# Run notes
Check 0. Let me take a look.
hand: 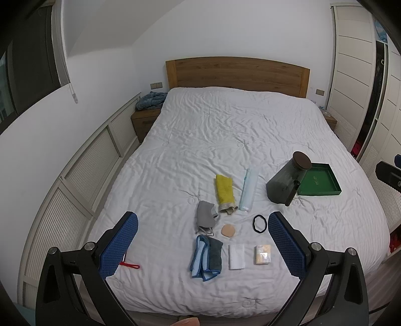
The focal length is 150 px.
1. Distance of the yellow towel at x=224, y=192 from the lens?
623mm
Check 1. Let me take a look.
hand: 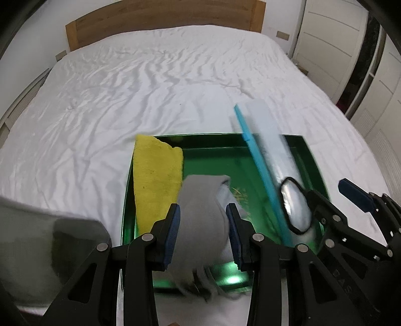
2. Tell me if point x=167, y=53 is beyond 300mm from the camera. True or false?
true
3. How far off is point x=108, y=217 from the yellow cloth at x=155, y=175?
93mm
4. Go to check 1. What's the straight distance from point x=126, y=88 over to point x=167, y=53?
363mm
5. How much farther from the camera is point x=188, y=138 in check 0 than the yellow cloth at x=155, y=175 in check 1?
809mm
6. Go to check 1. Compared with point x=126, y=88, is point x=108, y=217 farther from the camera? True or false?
false
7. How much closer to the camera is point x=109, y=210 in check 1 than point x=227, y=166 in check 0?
604mm
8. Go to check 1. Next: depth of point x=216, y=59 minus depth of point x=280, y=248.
436mm
